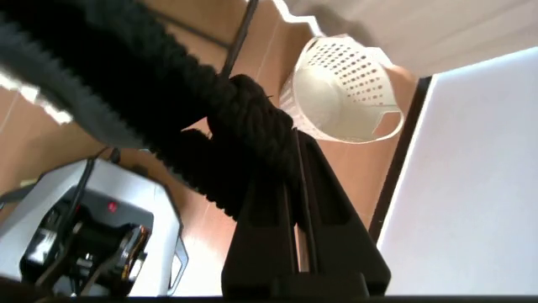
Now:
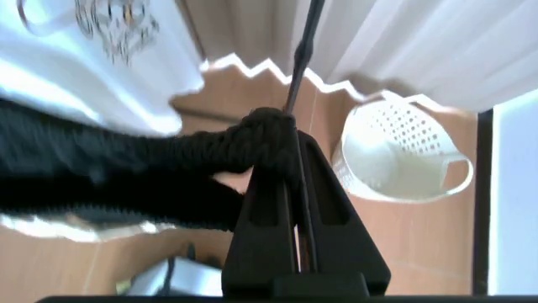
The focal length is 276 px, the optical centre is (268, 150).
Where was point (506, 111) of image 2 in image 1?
[442, 81]
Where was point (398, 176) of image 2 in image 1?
[337, 120]
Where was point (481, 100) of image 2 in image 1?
[424, 66]
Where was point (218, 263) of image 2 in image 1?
[145, 172]
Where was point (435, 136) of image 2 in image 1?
[379, 87]
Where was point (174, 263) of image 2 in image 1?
[94, 165]
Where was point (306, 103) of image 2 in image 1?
[265, 26]
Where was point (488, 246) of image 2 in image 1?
[394, 193]
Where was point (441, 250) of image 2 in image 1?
[356, 192]
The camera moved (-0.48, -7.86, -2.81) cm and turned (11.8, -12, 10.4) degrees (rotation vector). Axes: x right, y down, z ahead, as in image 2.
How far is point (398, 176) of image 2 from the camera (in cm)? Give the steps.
Match in image 1: (337, 120)
Lens distortion: small
Without the rotation = (337, 120) rotated by (-11.8, 12, -10.4) degrees = (400, 158)
Parallax in y = 158 − 176 = -18 px
Pixels from centre = 158 − 150 = 8 px
Depth = (focal length × move down − pixels from centre × move ahead) ÷ parallax = (276 × (-7.86) − 8 × (-2.81)) ÷ (-18) = (-2169.36 − (-22.48)) ÷ (-18) = -2146.88 ÷ (-18) = 119.3 cm
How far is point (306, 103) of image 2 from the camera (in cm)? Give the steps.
Match in image 1: (265, 26)
Lens distortion: small
Without the rotation = (265, 26) rotated by (-11.8, 12, -10.4) degrees = (305, 86)
Parallax in y = 86 − 103 = -17 px
Pixels from centre = 86 − 150 = -64 px
Depth = (focal length × move down − pixels from centre × move ahead) ÷ parallax = (276 × (-7.86) − (-64) × (-2.81)) ÷ (-17) = (-2169.36 − 179.84) ÷ (-17) = -2349.2 ÷ (-17) = 138.2 cm
